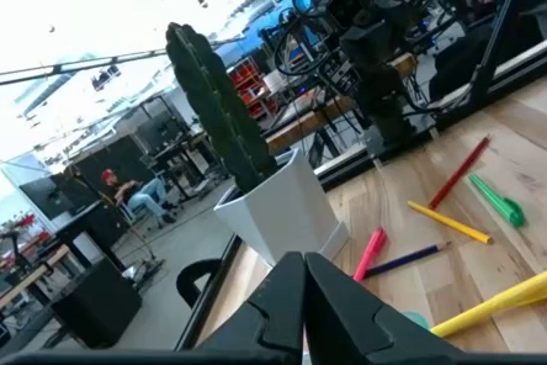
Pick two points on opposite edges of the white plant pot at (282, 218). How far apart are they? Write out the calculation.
Real span ≈ 12.7 cm
Opposite edges: (249, 245), (324, 194)
Apparent span = sqrt((324 - 249)^2 + (245 - 194)^2) = 91 px
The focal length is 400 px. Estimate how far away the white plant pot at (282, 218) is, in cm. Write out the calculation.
Depth = focal length * real span / apparent span = 400 * 12.7 / 91 = 55.8 cm
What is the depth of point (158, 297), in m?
3.87
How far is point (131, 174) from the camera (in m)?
5.73
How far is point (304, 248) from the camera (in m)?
0.54
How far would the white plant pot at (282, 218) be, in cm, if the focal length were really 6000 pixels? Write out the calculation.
Depth = focal length * real span / apparent span = 6000 * 12.7 / 91 = 837.4 cm
